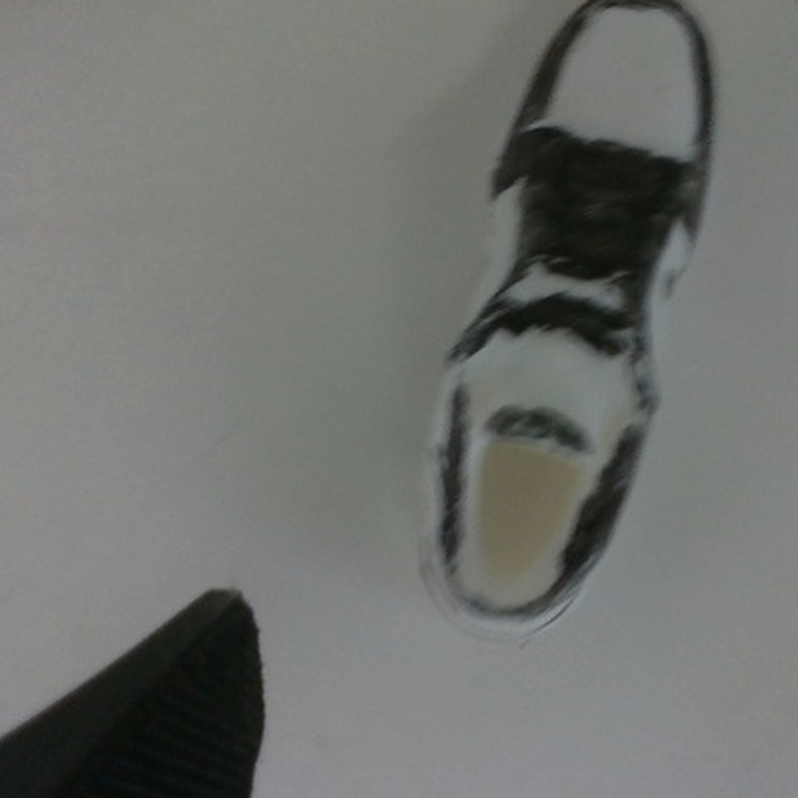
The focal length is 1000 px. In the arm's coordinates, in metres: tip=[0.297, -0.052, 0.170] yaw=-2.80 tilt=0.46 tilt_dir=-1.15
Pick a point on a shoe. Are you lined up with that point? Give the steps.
Shoe: at (604, 162)
Where the gripper would land: (553, 600)
Gap right in the image ≈ 0.012 m
Gap up in the image ≈ 0.099 m
Image right, in the arm's axes = (cos(yaw), sin(yaw)) = (cos(-2.80), sin(-2.80)) = (-0.942, -0.335)
Image up, in the arm's axes = (-sin(yaw), cos(yaw)) = (0.335, -0.942)
Move = gap right × image right + gap up × image up = 0.012 × (-0.942, -0.335) + 0.099 × (0.335, -0.942) = (0.022, -0.097) m
New position = tip + move = (0.297, -0.052) + (0.022, -0.097) = (0.319, -0.149) m
Length of the move = √(0.022² + (-0.097)²) = 0.099 m
Lined up (within 0.02 m)? 0.099 ≥ 0.02, so no
